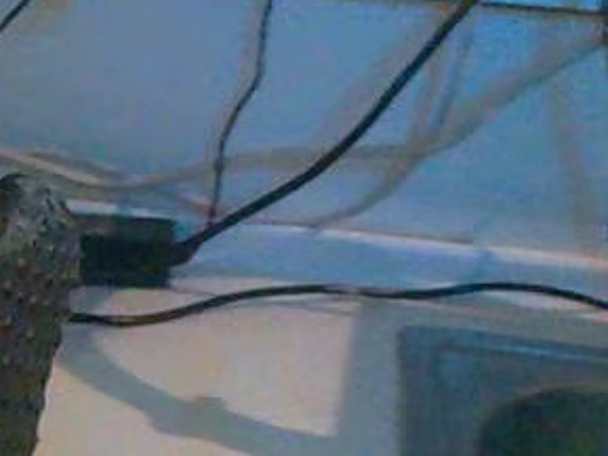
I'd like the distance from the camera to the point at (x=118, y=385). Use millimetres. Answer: 417 millimetres
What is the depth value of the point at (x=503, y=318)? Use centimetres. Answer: 53.7 centimetres
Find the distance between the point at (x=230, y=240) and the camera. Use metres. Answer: 0.561 metres
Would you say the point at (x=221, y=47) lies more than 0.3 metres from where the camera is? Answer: yep
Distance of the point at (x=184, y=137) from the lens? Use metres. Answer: 0.543 metres
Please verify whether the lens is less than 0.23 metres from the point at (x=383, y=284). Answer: nope
